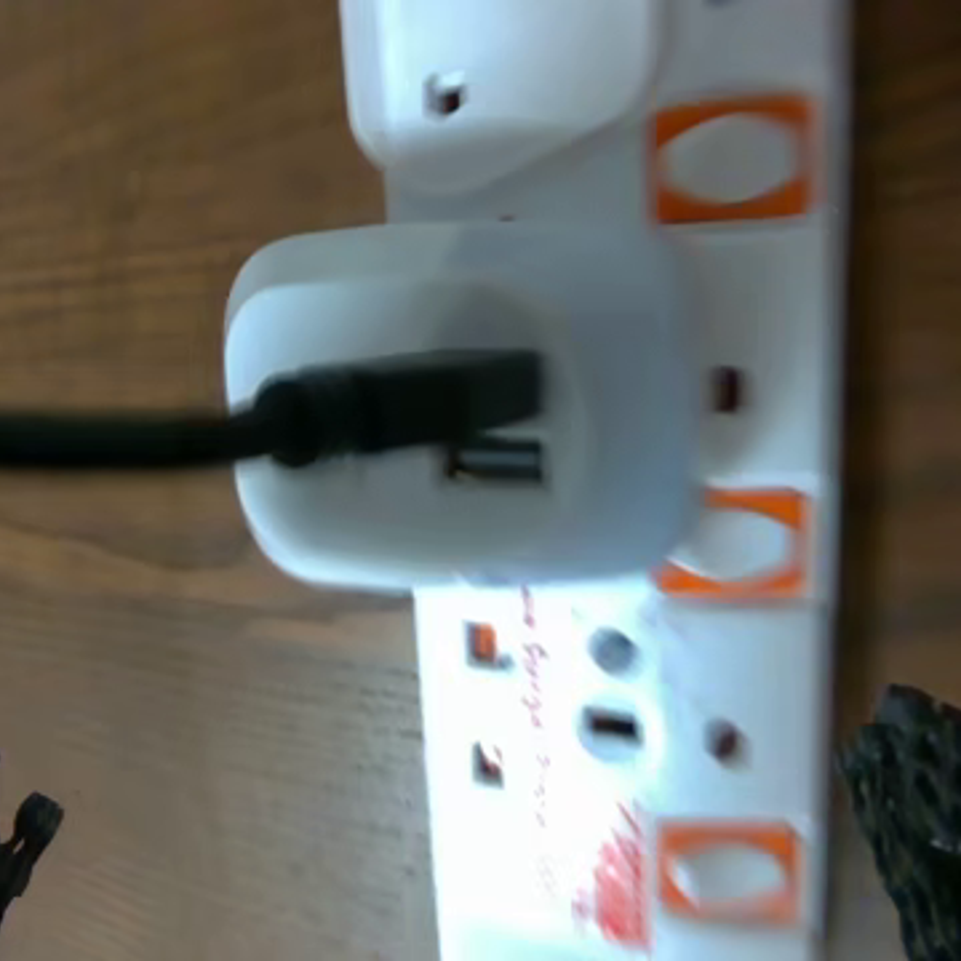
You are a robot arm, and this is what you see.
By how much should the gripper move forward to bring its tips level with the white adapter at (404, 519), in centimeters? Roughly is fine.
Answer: 3 centimeters
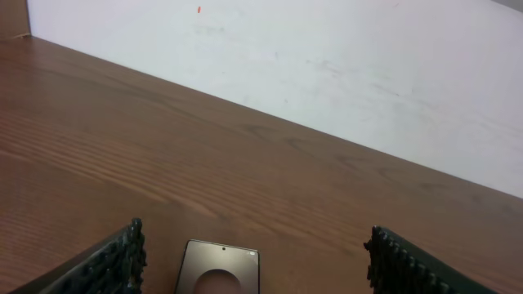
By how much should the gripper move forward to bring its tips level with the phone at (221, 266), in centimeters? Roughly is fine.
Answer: 11 centimeters
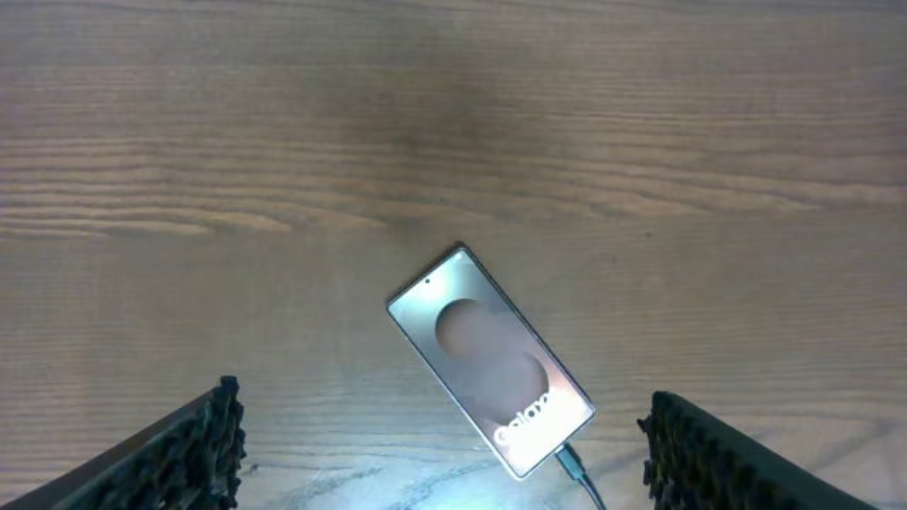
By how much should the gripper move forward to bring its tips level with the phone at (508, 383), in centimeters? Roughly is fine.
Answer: 20 centimeters
